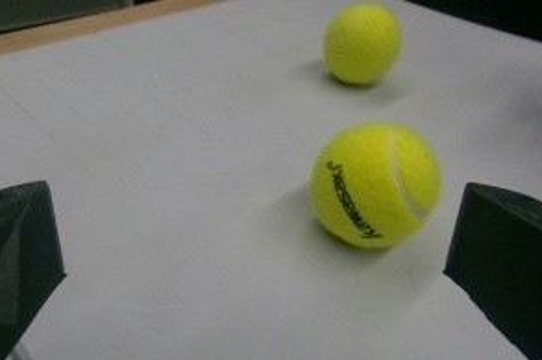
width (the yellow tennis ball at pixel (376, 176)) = 6.4 cm
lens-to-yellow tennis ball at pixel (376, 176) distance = 19.5 cm
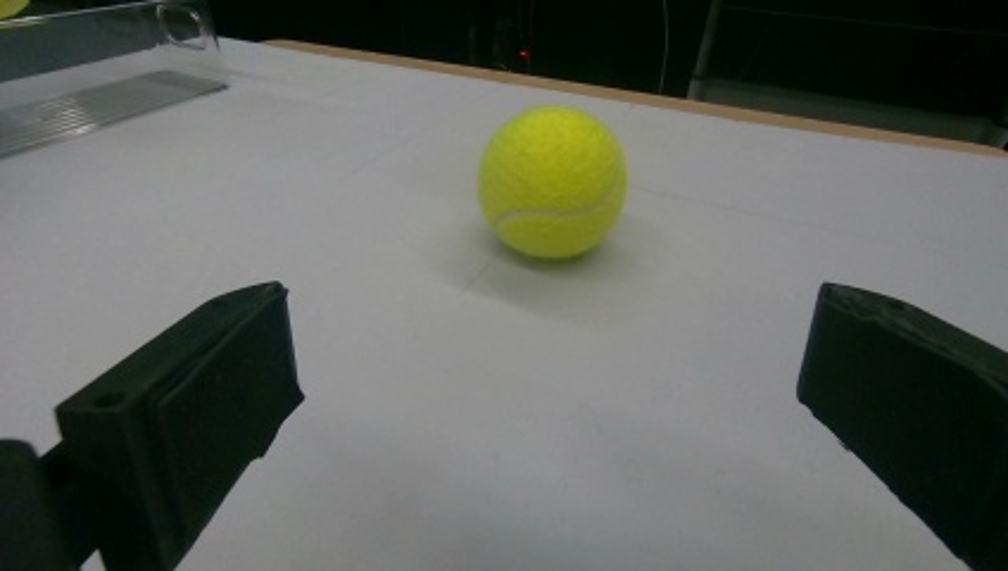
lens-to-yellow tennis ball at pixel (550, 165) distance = 20.0 cm
